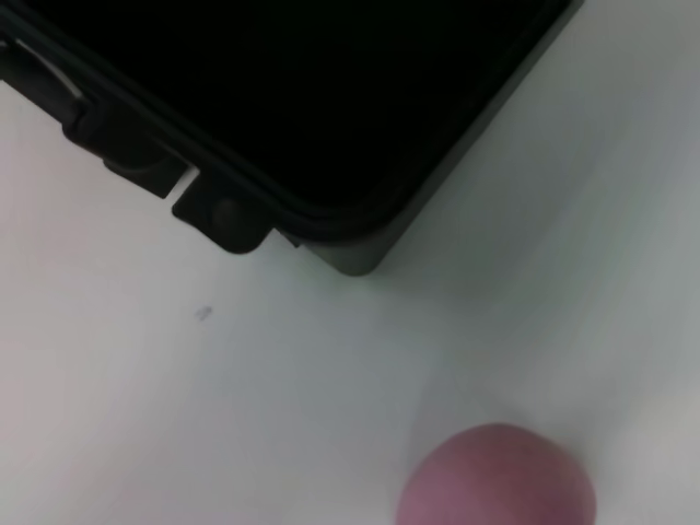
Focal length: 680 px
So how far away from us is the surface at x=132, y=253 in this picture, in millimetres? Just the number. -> 243
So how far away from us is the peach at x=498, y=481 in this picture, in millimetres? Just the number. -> 204
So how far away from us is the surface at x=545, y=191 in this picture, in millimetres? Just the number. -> 237
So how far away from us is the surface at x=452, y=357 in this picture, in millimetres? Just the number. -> 229
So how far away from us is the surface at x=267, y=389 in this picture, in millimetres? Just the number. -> 233
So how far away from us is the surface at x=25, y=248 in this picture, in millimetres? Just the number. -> 246
